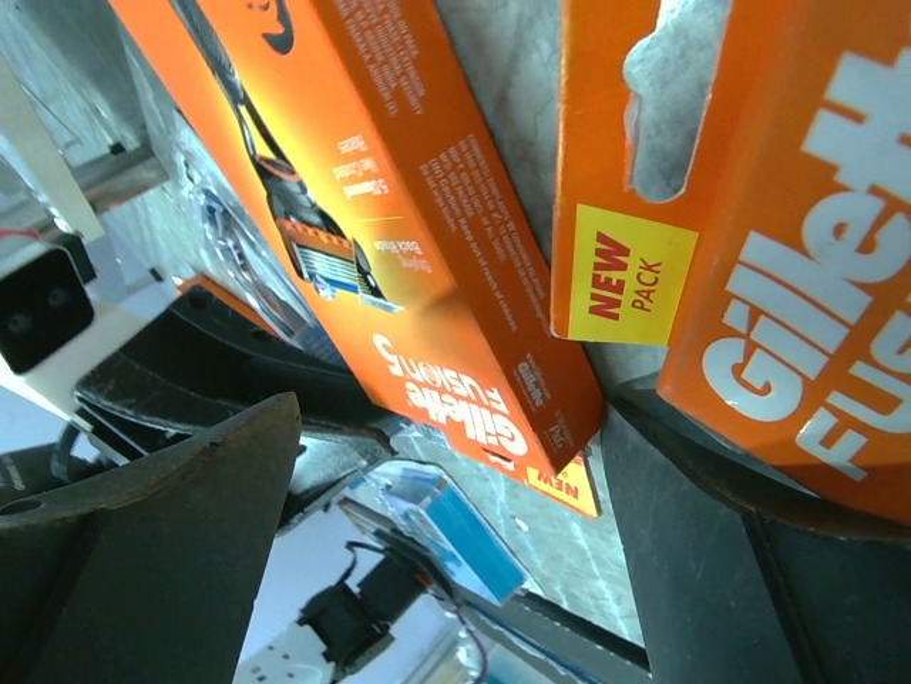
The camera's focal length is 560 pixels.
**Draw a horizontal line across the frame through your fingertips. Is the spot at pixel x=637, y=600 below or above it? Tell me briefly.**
The spot at pixel x=637, y=600 appears below the fingertips in the frame.

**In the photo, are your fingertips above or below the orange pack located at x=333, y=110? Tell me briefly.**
In the photo, the fingertips are below the orange pack located at x=333, y=110.

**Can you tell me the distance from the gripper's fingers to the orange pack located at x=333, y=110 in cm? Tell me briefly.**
It measures 8 centimeters.

